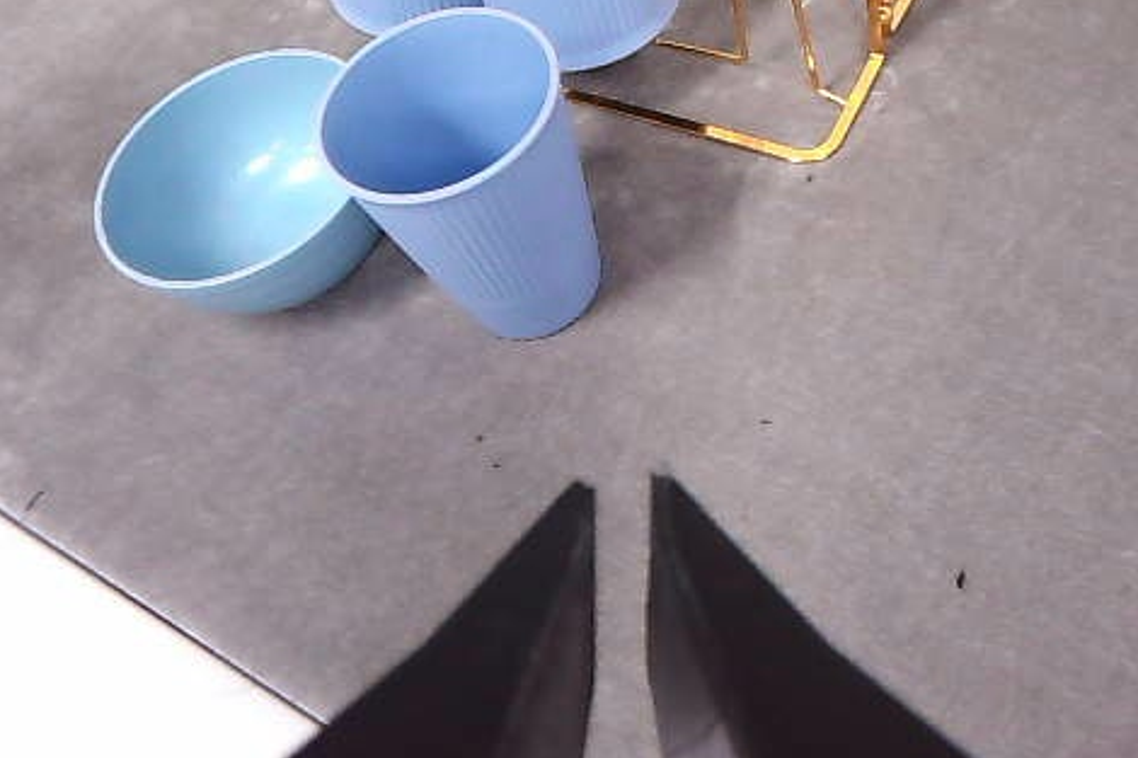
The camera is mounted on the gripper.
Prompt: distance the bowl at (x=223, y=211) and the cup at (x=444, y=127)
[cm]
Response: about 14.1 cm

Prompt: Which has the larger distance to the camera, the bowl at (x=223, y=211) or the cup at (x=444, y=127)?
Response: the bowl

Prompt: What would you say the width of the cup at (x=444, y=127) is, in cm?
Response: about 7.1 cm

Prompt: Okay, and how long is the cup at (x=444, y=127), in cm?
Response: about 11.6 cm

